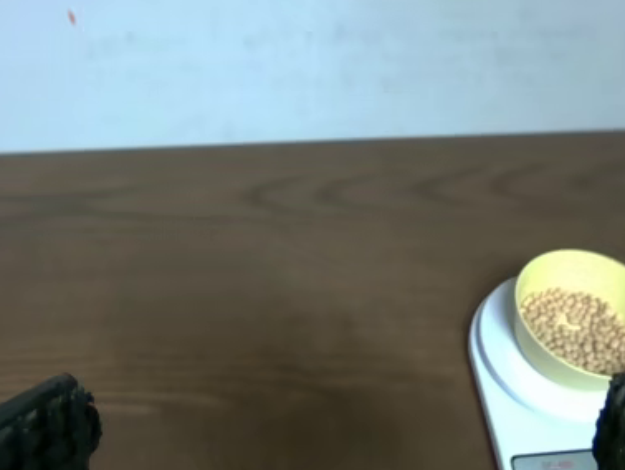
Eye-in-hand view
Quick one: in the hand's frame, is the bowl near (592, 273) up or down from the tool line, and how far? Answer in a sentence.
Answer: Shift 16.4 cm down.
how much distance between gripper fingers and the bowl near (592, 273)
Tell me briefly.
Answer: approx 40.8 cm
